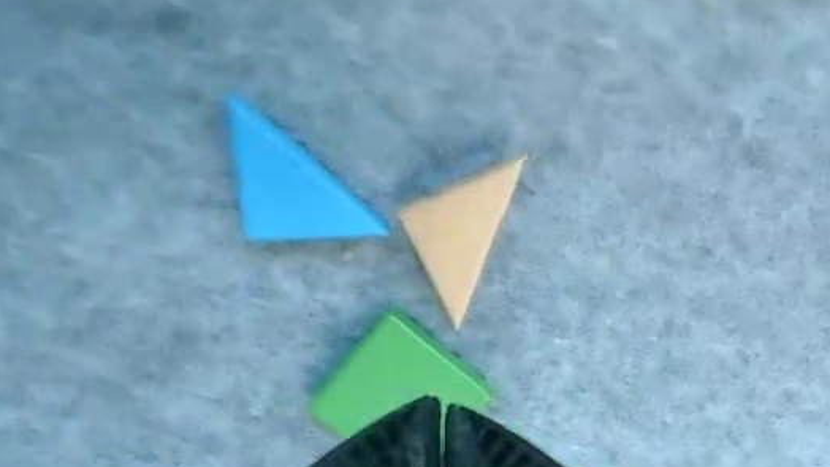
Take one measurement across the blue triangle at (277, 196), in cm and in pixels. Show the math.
Actual size ≈ 2.4 cm
Opposite edges: (244, 232), (312, 159)
Size in the image = √((312 − 244)² + (232 − 159)²) = 100 px
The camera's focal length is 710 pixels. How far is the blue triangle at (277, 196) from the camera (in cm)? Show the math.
Depth = focal length × actual size / size in the image = 710 × 2.4 / 100 = 17.0 cm
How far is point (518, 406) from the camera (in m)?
0.197
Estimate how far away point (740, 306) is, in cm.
19.4
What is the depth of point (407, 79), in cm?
17.3
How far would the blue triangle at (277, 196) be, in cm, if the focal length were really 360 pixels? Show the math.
Depth = focal length × actual size / size in the image = 360 × 2.4 / 100 = 8.6 cm
